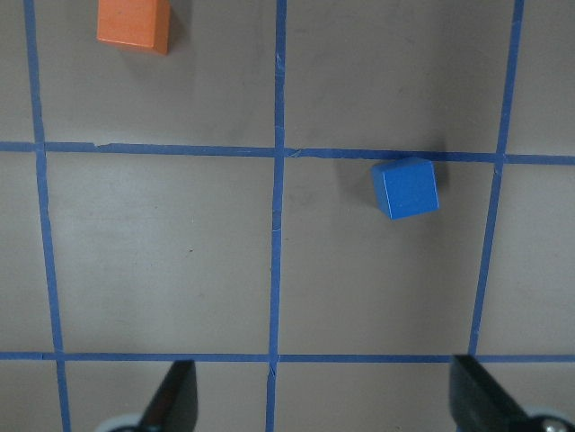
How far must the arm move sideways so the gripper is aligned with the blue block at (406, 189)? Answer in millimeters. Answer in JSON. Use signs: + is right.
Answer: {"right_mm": 99}
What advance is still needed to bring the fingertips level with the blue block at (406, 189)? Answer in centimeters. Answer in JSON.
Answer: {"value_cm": 24.7}
